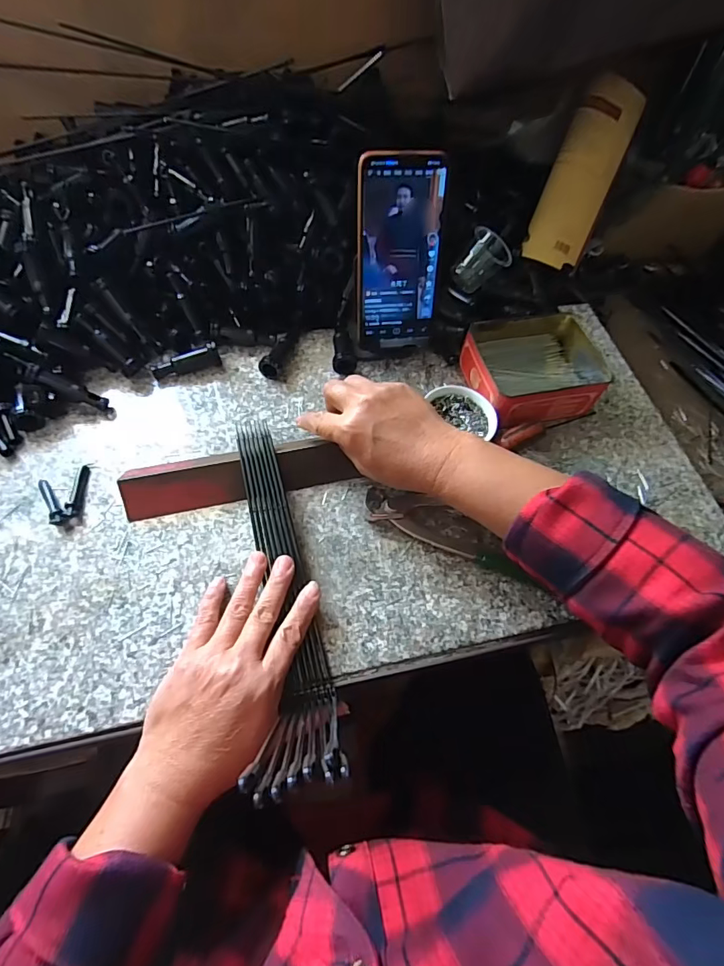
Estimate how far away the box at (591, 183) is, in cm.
57.4
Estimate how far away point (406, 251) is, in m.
0.429
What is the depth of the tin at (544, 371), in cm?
47.7
